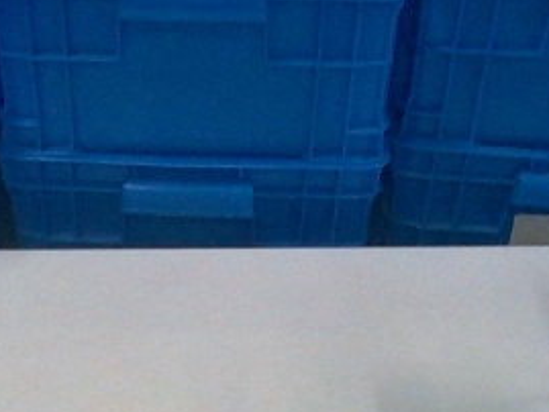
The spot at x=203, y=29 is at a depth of 59.1 cm.
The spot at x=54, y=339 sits 51.1 cm from the camera.
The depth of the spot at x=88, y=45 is 59.3 cm.
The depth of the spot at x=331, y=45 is 60.6 cm.
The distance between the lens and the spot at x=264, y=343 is 52.0 cm.
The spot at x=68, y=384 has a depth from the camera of 47.6 cm.
